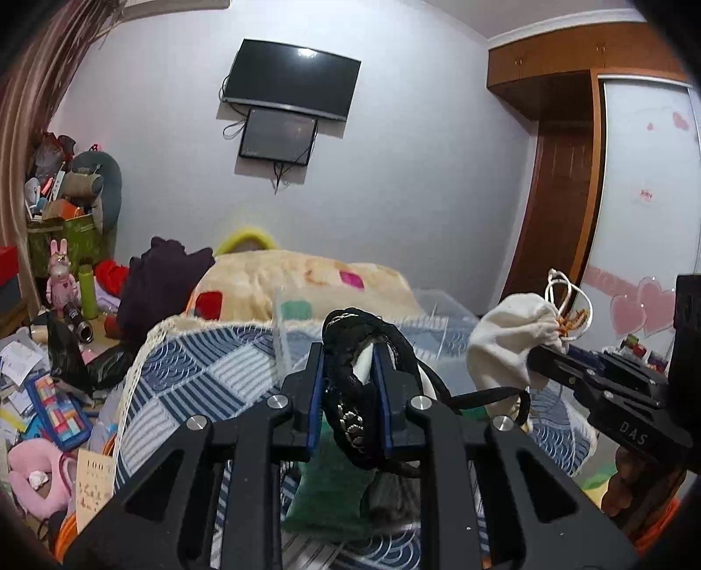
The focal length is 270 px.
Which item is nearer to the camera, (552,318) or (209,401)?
(552,318)

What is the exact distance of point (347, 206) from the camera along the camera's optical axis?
5.304 feet

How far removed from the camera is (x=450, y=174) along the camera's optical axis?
5.709 ft

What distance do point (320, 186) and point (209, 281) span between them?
1051 mm

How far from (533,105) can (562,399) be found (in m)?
2.375

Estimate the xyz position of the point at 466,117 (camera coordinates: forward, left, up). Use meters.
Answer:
(1.608, -0.871, 1.252)

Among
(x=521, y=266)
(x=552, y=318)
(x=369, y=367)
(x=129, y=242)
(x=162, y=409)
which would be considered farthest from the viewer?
(x=521, y=266)

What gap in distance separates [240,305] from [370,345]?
22.84 inches

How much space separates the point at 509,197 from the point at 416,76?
4.255 feet

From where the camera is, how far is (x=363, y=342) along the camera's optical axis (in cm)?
11.9

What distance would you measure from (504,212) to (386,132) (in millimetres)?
1277

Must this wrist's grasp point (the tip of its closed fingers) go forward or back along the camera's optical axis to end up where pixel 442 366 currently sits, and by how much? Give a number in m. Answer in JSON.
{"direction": "forward", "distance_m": 0.209}

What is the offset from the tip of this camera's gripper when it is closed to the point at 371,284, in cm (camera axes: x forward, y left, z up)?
(78.2, -6.9, 3.4)

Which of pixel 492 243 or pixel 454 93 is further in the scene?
pixel 492 243

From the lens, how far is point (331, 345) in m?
0.117

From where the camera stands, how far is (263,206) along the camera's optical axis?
1464mm

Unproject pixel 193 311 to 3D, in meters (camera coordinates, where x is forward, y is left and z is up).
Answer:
(0.582, 0.388, -0.069)

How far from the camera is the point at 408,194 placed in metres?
1.705

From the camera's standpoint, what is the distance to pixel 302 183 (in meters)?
1.481

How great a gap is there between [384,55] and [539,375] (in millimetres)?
1934

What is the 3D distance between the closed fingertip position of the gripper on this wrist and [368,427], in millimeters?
45

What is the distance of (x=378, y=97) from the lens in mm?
1400

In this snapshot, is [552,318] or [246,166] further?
[246,166]

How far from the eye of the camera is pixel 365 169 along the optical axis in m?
1.559

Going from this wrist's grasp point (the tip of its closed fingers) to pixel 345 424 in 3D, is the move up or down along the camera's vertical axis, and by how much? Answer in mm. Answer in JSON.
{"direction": "down", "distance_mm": 18}

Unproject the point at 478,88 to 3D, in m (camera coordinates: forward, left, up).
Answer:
(1.539, -1.011, 1.544)

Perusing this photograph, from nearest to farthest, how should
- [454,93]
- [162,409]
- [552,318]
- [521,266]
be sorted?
[552,318] → [162,409] → [454,93] → [521,266]
